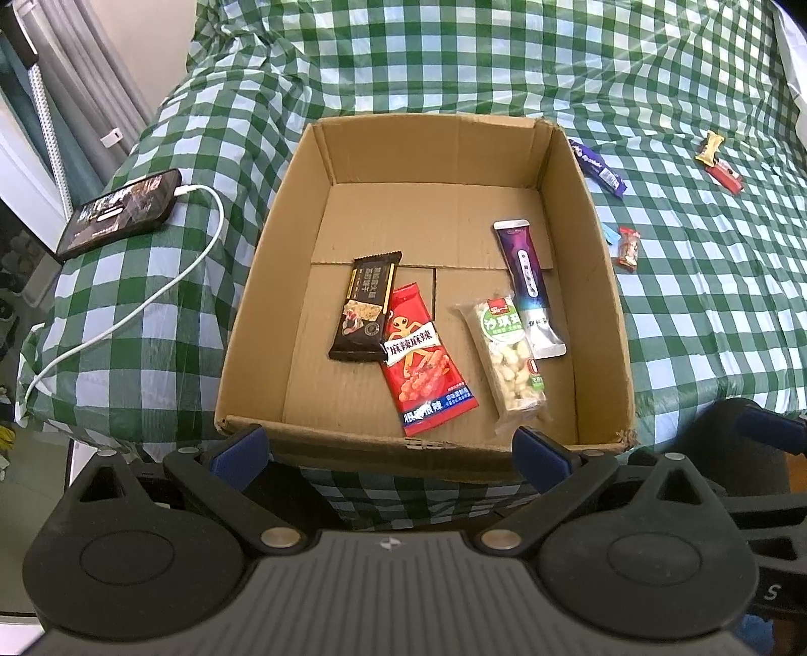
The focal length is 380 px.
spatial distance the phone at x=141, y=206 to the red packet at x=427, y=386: 323 millimeters
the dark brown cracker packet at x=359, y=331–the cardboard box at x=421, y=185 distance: 223 millimeters
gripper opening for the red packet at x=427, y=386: 57 millimeters
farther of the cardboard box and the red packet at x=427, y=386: the cardboard box
